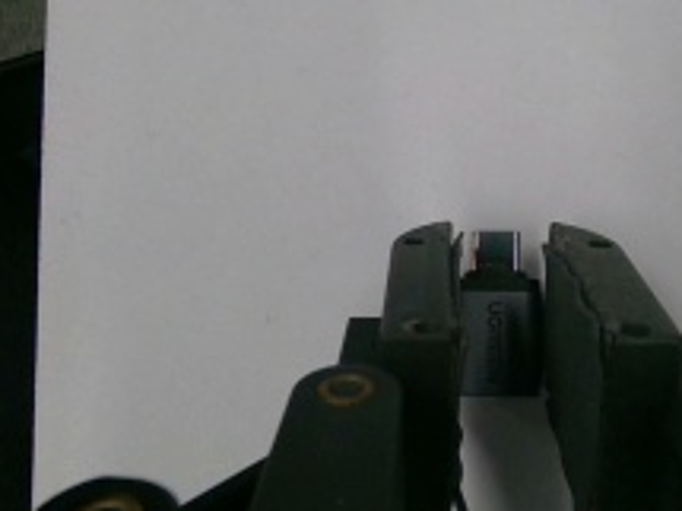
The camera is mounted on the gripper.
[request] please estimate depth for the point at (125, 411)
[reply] Estimated at 13 centimeters.
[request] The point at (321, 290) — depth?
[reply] Estimated at 13 centimeters.
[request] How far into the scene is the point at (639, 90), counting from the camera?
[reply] Roughly 12 centimeters.
